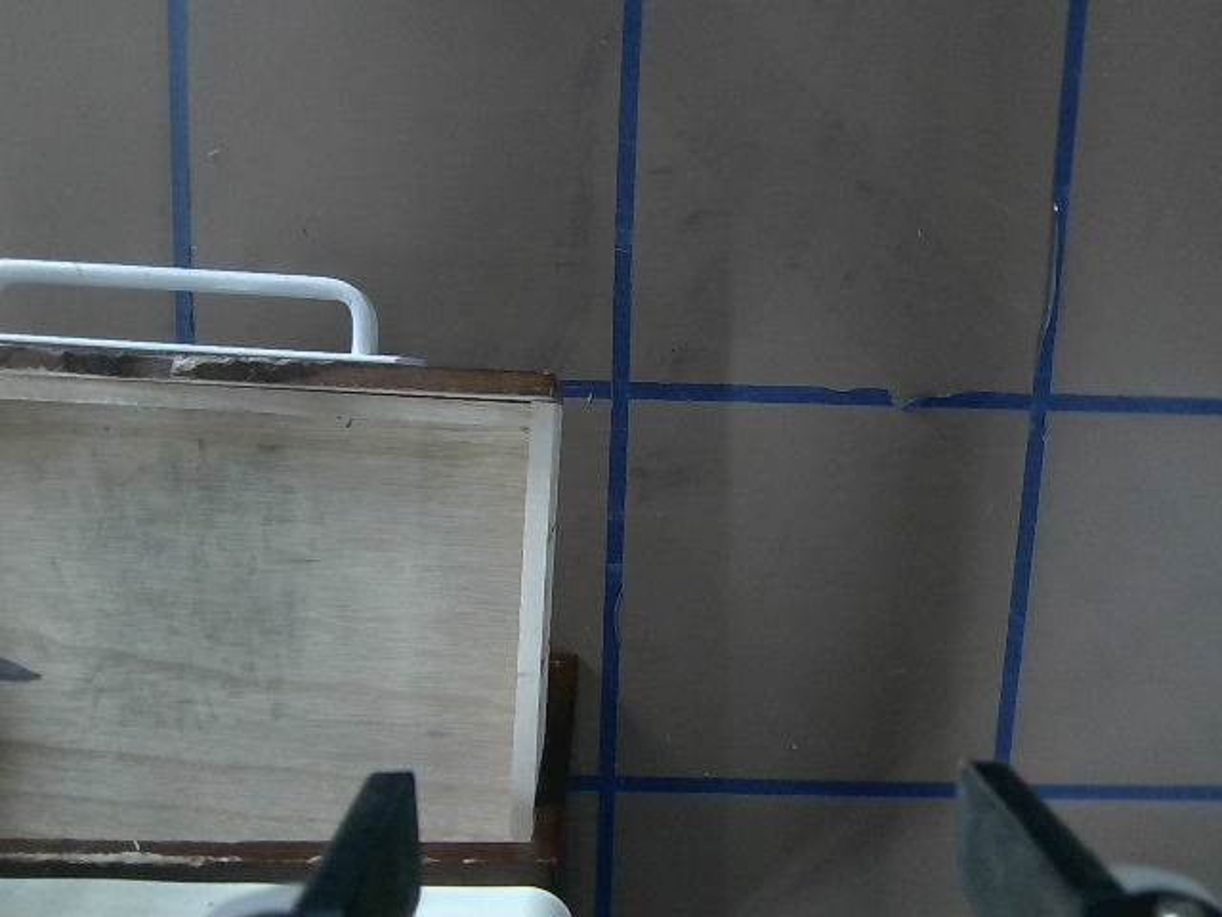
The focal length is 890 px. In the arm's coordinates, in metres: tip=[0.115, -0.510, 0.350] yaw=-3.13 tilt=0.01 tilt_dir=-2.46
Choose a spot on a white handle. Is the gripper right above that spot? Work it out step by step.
White handle: at (14, 272)
Spot straight below the gripper: (636, 503)
Gap right in the picture ≈ -0.247 m
Gap up in the picture ≈ 0.121 m
Picture right, in the arm's axes = (cos(yaw), sin(yaw)) = (cos(-3.13), sin(-3.13)) = (-1.000, -0.012)
Picture up, in the arm's axes = (-sin(yaw), cos(yaw)) = (0.012, -1.000)
Move = gap right × picture right + gap up × picture up = -0.247 × (-1.000, -0.012) + 0.121 × (0.012, -1.000) = (0.248, -0.118) m
Goal = tip + move = (0.115, -0.510) + (0.248, -0.118) = (0.363, -0.628) m
Distance to move = √(0.248² + (-0.118)²) = 0.275 m
Lined up (within 0.02 m)? 0.275 ≥ 0.02, so no
